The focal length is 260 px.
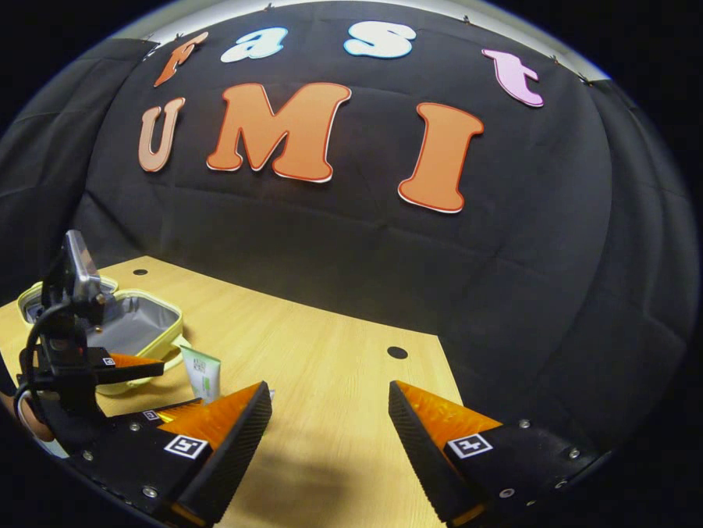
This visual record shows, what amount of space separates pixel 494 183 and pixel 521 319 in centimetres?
42.7

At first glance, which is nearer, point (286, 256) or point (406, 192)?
point (406, 192)

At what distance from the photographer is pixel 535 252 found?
528 millimetres

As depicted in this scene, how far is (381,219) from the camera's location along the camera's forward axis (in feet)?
1.863

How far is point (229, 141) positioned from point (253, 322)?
53.7 cm

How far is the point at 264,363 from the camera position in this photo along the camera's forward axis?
41.8 cm

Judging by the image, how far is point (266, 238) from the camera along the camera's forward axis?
2.056 ft

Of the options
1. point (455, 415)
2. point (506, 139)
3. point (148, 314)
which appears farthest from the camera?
point (506, 139)

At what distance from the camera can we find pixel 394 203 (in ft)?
1.807

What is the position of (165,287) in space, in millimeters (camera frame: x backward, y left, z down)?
(-579, 537, 72)

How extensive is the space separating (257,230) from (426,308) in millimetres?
503

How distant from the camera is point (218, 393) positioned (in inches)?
9.95

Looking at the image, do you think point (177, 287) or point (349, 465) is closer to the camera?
point (349, 465)

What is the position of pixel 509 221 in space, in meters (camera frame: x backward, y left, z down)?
(-0.519, -0.387, -0.121)

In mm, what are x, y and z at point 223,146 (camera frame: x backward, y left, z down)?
(-541, 332, -365)

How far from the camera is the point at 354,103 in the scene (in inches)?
18.75

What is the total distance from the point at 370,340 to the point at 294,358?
0.670 ft

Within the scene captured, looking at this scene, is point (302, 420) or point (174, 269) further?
point (174, 269)

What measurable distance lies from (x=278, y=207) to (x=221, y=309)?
0.327 metres

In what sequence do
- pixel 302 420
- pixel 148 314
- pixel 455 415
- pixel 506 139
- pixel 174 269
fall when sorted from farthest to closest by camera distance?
pixel 174 269 → pixel 506 139 → pixel 148 314 → pixel 302 420 → pixel 455 415

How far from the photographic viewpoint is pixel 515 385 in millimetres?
646

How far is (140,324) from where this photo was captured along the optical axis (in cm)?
38.5

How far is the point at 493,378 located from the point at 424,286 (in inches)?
18.44
